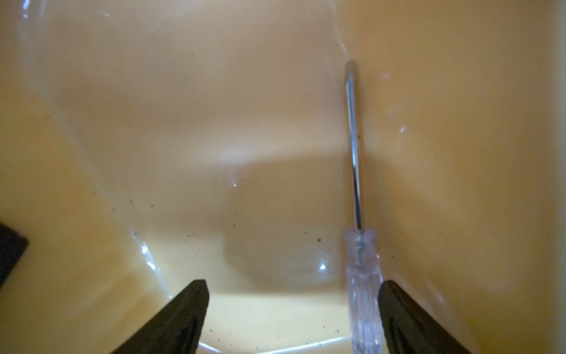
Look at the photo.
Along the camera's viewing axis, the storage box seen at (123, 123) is 3.8 in out.
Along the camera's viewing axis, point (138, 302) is 4.4 in out.
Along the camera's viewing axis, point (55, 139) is 3.5 in out.
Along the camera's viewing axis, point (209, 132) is 3.8 in out.
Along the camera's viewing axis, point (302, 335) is 5.1 in out.
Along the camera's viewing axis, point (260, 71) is 3.4 in out.
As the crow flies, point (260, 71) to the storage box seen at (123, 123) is 2.8 in.
